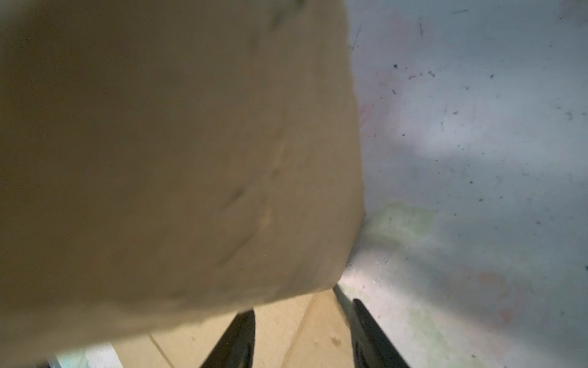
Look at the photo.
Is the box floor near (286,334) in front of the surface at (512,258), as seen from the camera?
No.
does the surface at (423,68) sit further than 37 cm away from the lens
No.
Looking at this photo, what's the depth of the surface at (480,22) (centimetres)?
Approx. 14.4 cm.
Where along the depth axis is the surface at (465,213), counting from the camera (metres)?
Approx. 0.133 m.
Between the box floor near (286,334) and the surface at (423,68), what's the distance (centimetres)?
Approx. 22.0 cm.
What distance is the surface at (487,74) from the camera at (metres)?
Approx. 0.138 m.
